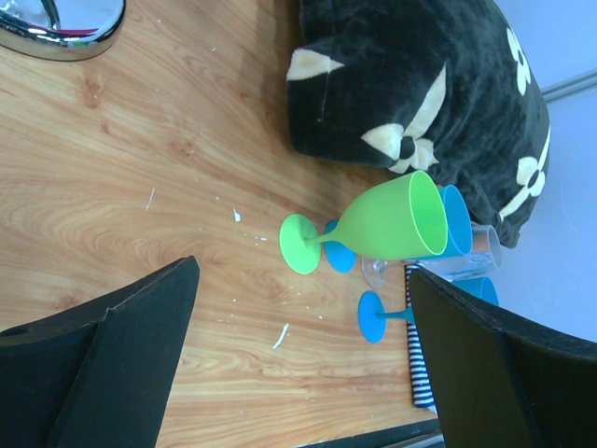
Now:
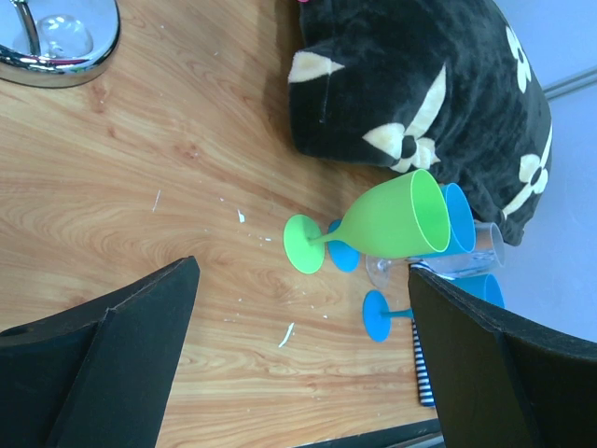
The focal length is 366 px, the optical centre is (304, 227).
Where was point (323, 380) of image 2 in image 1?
[317, 381]
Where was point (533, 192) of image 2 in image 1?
[529, 195]
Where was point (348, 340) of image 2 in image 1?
[343, 341]
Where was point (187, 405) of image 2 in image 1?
[178, 407]
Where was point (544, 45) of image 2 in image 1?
[543, 47]
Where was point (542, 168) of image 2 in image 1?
[539, 171]
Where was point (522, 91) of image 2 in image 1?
[522, 93]
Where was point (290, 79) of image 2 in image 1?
[289, 77]
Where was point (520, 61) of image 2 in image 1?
[520, 63]
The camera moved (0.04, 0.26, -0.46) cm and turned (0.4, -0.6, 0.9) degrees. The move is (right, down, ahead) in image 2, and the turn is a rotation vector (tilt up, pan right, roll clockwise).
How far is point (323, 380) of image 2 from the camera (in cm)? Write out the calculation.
In image 1: (317, 381)
Lens distortion: small
Without the rotation = (317, 381) rotated by (-0.4, 0.6, -0.9) degrees = (323, 384)
Parallax in y = 384 - 380 = 4 px, too small to triangulate
Depth: about 42.6 cm
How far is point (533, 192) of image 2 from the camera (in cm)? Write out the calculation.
In image 1: (529, 195)
Lens distortion: small
Without the rotation = (529, 195) rotated by (-0.4, 0.6, -0.9) degrees = (534, 194)
Parallax in y = 194 - 192 = 2 px, too small to triangulate
Depth: about 67.6 cm
